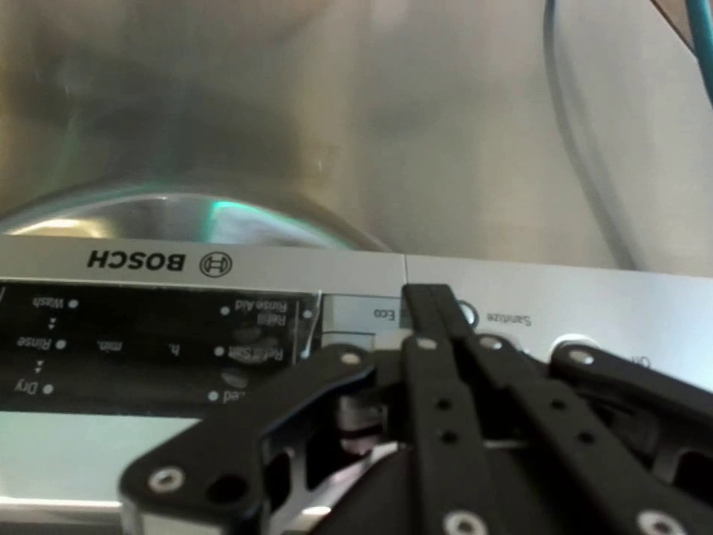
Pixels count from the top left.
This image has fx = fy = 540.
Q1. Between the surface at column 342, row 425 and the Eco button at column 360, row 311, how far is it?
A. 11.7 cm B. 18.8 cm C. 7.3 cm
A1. C

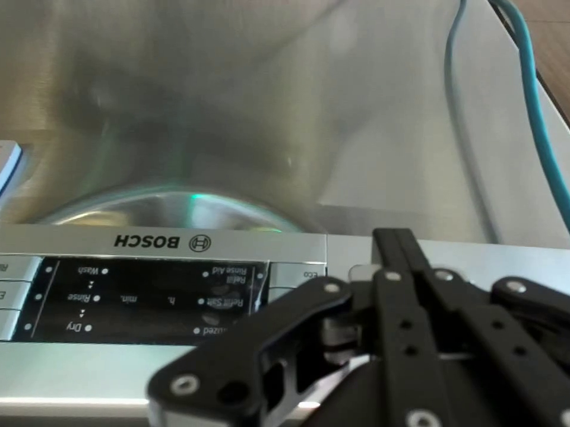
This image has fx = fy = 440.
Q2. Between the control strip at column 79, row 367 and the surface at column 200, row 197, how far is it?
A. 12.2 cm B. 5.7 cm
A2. A

